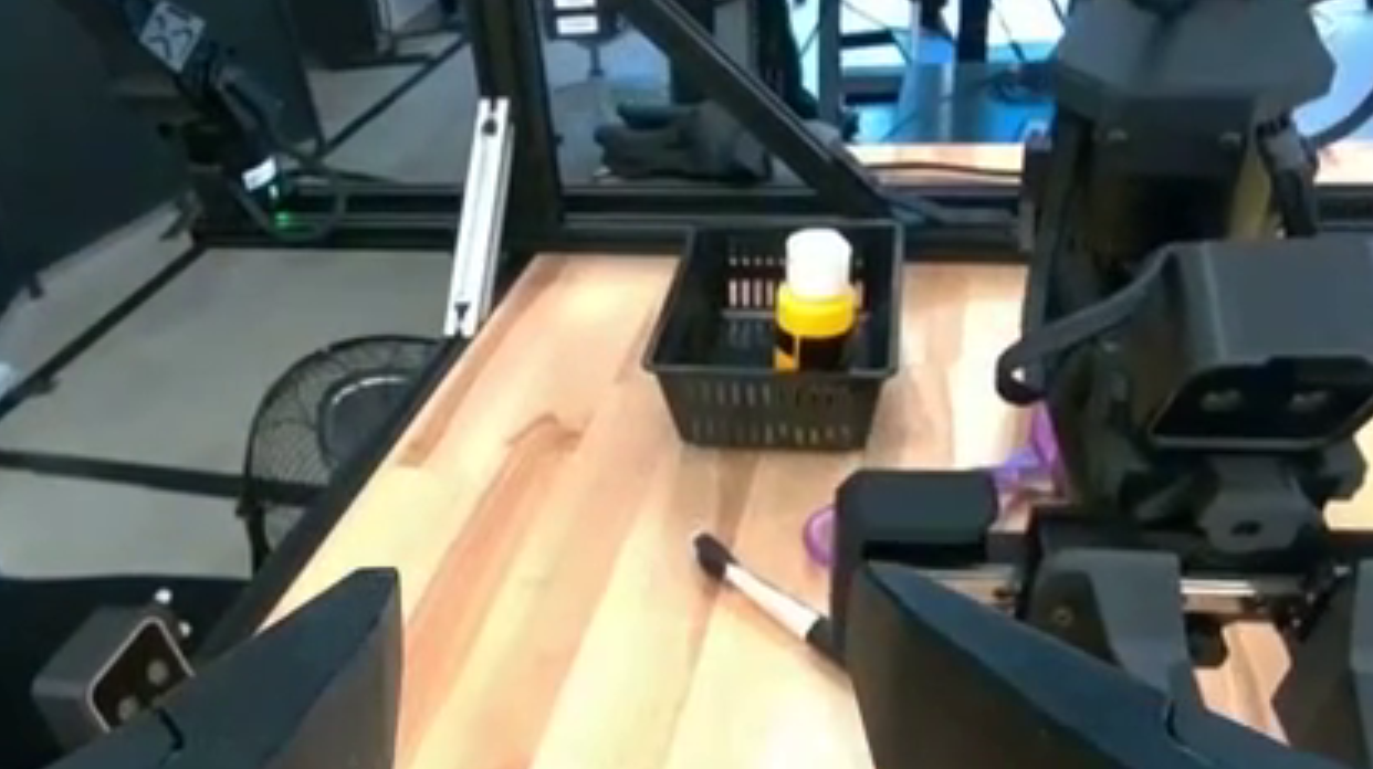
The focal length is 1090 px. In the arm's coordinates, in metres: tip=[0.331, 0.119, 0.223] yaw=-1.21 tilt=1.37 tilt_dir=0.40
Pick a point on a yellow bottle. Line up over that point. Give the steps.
Yellow bottle: pixel (817, 299)
Going straight down, the gripper lands: below the image
Error right in the image ≈ 0.076 m
Error up in the image ≈ 0.341 m
Image right, in the arm's axes = (cos(yaw), sin(yaw)) = (cos(-1.21), sin(-1.21)) = (0.353, -0.936)
Image up, in the arm's axes = (-sin(yaw), cos(yaw)) = (0.936, 0.353)
Move = error right · image right + error up · image up = 0.076 · (0.353, -0.936) + 0.341 · (0.936, 0.353) = (0.346, 0.049) m
Goal = tip + move = (0.331, 0.119) + (0.346, 0.049) = (0.677, 0.168) m
Distance to move = √(0.346² + 0.049²) = 0.349 m
Lined up already (within 0.02 m)? 0.349 ≥ 0.02, so no
